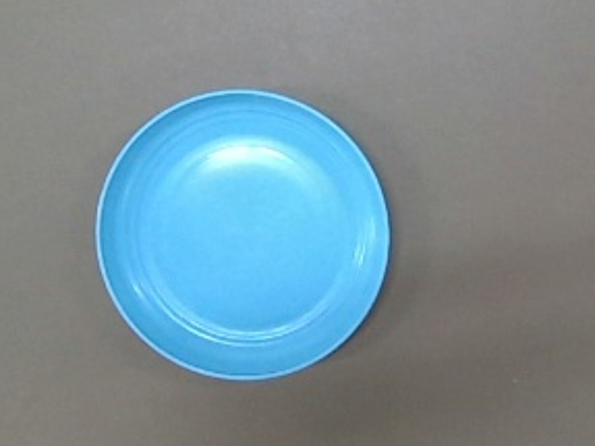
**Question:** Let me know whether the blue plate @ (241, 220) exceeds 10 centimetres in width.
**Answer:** yes

